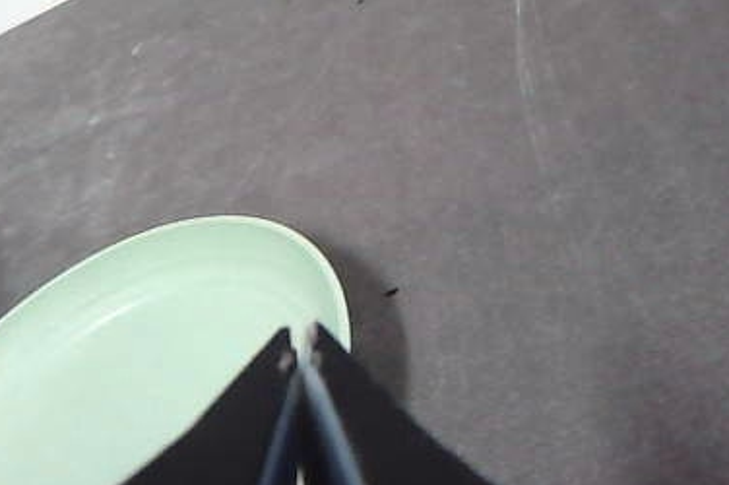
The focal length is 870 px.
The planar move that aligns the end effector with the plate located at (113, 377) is 7.4 cm left and 12.4 cm down.
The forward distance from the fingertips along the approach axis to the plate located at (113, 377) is 17.7 cm.
